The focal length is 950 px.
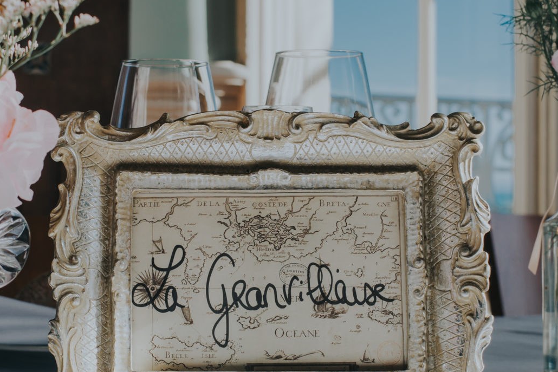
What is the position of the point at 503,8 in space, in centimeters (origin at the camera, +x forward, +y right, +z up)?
(296, 69, 55)

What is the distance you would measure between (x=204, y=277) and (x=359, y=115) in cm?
15

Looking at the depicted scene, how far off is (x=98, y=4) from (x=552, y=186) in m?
1.73

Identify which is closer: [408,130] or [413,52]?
[408,130]

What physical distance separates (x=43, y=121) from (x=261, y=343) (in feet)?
0.74

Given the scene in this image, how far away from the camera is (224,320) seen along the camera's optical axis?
0.64 meters

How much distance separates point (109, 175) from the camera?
2.11 ft

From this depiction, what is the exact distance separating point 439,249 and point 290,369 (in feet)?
0.42

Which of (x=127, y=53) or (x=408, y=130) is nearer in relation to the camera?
(x=408, y=130)

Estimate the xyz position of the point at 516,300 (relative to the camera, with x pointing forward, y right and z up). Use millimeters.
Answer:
(1640, 403, -195)

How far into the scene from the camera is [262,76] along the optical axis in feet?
8.05

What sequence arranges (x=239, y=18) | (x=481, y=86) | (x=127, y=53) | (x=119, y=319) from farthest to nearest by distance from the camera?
(x=481, y=86) > (x=239, y=18) > (x=127, y=53) > (x=119, y=319)

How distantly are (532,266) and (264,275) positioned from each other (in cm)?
28

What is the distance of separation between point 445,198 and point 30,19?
0.30 meters

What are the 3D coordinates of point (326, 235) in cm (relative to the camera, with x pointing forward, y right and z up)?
(65, 3, -3)

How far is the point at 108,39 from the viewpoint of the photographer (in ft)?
5.51

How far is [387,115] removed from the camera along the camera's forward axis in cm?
278

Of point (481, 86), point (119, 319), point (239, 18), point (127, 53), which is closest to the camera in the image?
point (119, 319)

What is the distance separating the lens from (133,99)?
69 cm

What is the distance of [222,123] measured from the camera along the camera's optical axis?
651mm

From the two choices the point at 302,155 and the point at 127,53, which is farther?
the point at 127,53

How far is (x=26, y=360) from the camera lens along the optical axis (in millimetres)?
915

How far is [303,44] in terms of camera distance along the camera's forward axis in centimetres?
255
